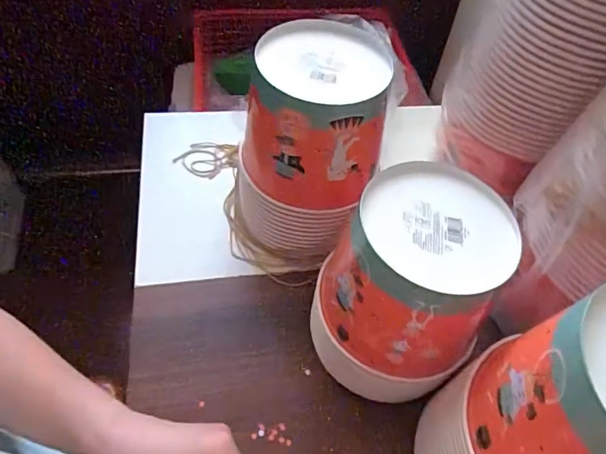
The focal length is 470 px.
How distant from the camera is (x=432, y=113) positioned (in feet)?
2.454

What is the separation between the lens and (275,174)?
0.470m

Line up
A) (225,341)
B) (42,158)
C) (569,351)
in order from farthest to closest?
(42,158) > (225,341) > (569,351)

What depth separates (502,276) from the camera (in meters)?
0.339

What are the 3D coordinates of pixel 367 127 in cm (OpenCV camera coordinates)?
(6.1, -9.4, 43.2)

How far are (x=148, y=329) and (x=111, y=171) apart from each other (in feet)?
0.701

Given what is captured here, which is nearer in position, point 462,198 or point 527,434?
point 527,434

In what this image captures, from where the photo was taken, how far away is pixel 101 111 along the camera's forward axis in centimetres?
54.2

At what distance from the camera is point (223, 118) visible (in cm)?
68.6

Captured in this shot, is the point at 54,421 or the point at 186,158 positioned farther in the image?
the point at 186,158

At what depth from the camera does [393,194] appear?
0.387 m

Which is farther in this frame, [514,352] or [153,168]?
[153,168]

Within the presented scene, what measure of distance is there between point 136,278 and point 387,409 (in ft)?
0.986

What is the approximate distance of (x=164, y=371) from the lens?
1.546 ft

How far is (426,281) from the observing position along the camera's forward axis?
334mm

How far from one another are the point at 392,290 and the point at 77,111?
0.420 m

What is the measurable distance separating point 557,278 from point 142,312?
16.09 inches

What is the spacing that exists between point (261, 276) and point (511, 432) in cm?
31.6

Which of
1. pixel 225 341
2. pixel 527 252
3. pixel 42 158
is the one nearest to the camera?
pixel 527 252

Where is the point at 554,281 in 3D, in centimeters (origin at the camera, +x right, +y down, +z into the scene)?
(22.2, 4.8, 40.4)

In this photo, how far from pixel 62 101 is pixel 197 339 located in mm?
308

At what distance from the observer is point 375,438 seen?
17.63 inches

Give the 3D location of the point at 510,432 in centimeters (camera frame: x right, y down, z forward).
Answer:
(13.3, 13.1, 29.9)
